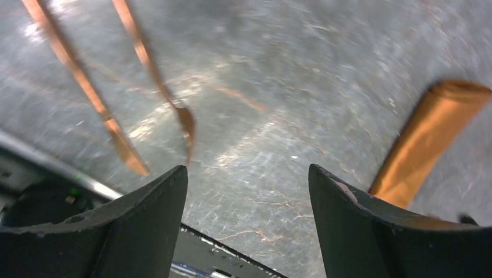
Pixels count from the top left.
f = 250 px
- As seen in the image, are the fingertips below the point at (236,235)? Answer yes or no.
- no
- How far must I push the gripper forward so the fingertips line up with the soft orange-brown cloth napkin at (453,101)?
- roughly 13.0cm
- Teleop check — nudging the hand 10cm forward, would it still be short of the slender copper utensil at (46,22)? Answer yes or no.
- no
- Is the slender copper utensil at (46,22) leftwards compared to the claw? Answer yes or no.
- yes
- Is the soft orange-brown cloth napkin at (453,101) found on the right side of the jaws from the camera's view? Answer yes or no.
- yes
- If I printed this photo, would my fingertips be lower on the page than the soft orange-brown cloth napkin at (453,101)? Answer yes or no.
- yes
